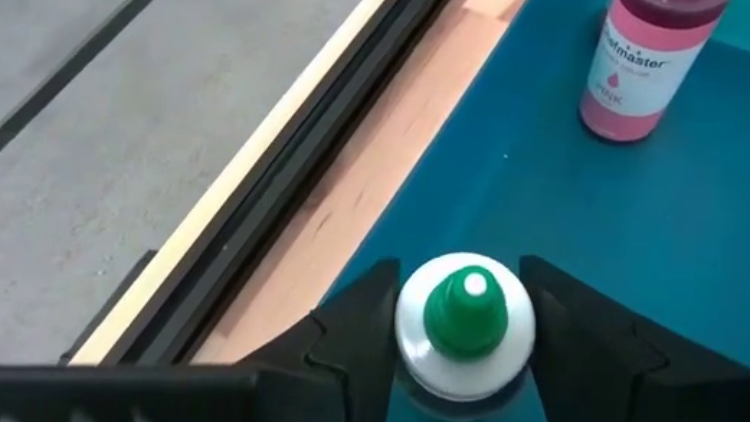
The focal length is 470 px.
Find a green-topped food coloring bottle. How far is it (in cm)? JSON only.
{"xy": [464, 313], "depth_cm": 7.9}
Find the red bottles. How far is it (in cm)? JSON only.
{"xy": [655, 36], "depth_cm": 15.2}
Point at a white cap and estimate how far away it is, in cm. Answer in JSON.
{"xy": [421, 350], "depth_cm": 8.6}
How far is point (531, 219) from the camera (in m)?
0.198
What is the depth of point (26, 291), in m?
1.098
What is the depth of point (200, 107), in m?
1.257
